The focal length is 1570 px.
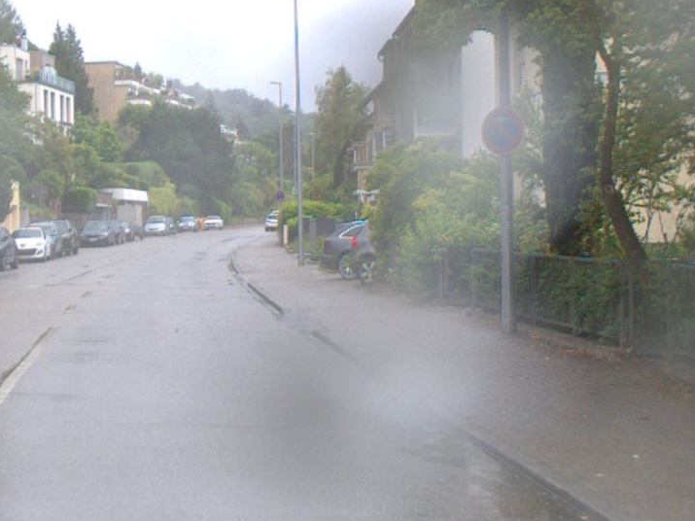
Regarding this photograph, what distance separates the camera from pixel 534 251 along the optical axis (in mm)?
20786

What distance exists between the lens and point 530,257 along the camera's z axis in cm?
2115

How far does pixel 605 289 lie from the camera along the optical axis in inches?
689

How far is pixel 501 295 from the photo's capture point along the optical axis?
887 inches

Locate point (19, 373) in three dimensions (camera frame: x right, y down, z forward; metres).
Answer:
(-3.24, 1.07, 15.35)

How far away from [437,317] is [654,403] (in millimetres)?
11164

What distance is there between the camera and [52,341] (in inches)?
768

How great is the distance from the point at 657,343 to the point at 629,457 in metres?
6.76

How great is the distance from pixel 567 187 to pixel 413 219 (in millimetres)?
9425

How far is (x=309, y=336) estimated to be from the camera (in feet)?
70.9

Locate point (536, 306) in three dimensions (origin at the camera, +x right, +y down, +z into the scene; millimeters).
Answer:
(2432, 570, 20875)

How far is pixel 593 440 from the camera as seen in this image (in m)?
11.1

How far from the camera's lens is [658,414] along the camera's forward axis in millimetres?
12288

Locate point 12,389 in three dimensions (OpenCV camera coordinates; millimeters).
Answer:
(-3061, 1126, 14183)

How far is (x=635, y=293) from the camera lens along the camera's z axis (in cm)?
1700

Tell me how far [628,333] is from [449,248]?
10132 millimetres
